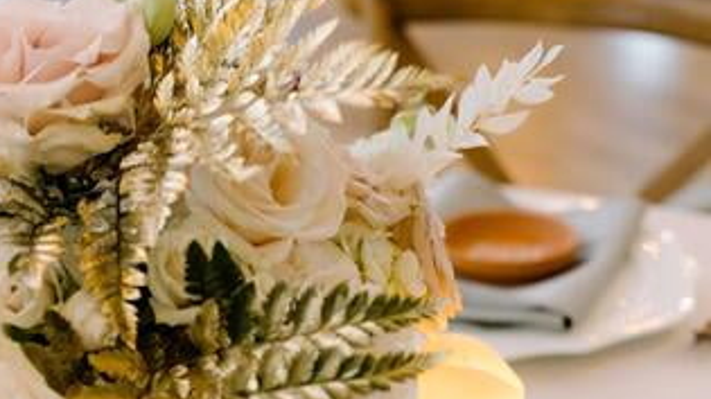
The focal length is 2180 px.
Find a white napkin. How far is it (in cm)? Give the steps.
Position in the image: (554, 289)
Edges: (441, 217), (617, 267)
Size in pixels = sqrt((617 - 441)^2 + (267 - 217)^2) = 183 px
Real size: about 11.8 cm
Depth = focal length * real size / size in pixels = 2180 * 11.8 / 183 = 140.6 cm
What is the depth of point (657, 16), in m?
1.89
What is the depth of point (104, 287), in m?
0.85
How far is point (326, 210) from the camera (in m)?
0.90
